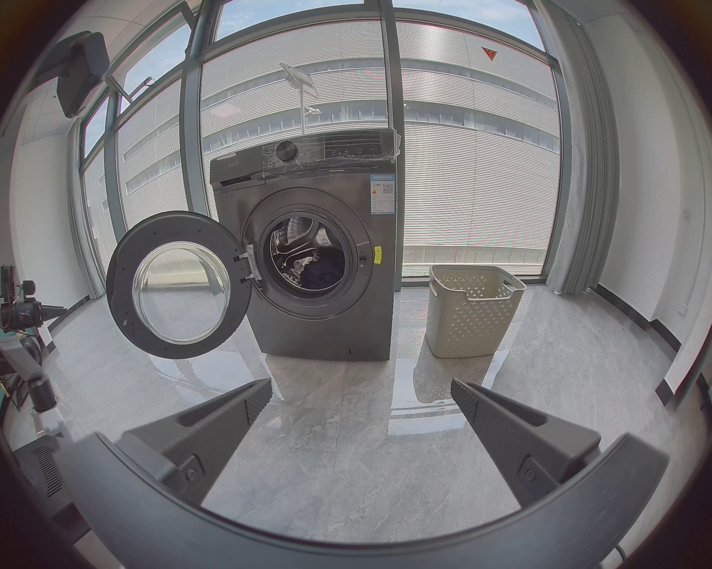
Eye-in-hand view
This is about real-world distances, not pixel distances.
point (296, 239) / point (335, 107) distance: 103.7 centimetres
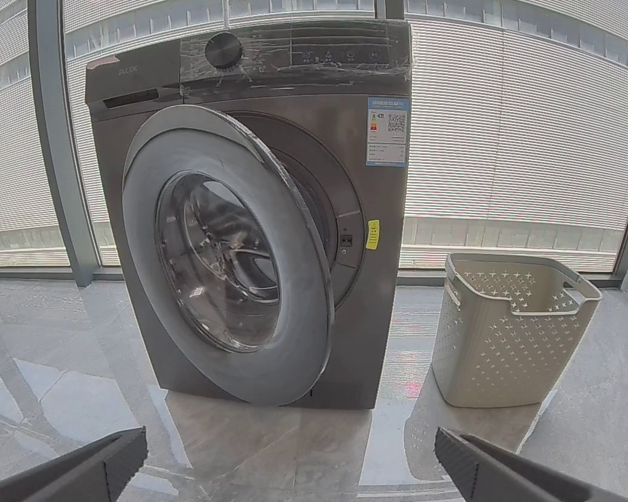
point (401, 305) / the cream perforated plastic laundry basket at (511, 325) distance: 63.3 centimetres
